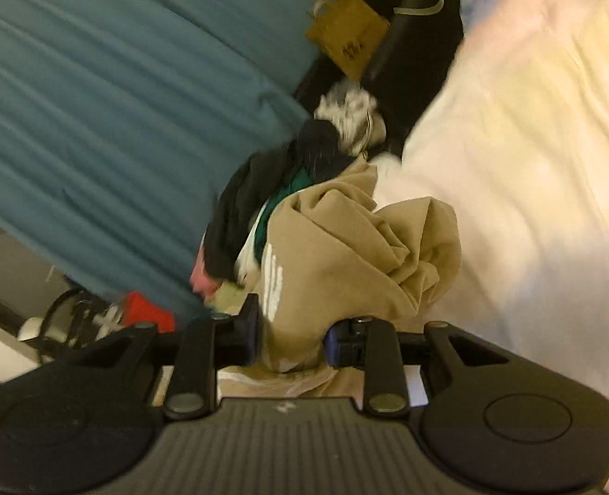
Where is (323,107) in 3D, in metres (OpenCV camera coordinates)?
(0.075, -0.519, 1.204)

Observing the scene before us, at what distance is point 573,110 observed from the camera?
0.801 feet

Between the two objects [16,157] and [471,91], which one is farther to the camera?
[16,157]

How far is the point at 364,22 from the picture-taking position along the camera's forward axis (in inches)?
41.05

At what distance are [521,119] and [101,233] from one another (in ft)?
4.514

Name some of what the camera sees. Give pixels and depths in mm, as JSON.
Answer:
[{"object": "bed", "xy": [537, 166], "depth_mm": 272}]

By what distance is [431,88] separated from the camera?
2.540 ft

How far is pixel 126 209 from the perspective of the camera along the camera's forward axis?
1220 millimetres

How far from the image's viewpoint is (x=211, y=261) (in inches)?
40.94

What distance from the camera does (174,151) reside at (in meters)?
1.237

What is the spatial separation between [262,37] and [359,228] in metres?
1.381

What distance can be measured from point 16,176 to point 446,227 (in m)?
1.500

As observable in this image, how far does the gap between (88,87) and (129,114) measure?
214 millimetres

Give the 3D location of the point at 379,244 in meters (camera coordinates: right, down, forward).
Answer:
(0.026, -0.001, 0.118)

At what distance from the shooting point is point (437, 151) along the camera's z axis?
1.266ft

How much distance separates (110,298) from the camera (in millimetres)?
1159

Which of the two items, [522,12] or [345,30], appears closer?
[522,12]

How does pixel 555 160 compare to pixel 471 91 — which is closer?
pixel 555 160
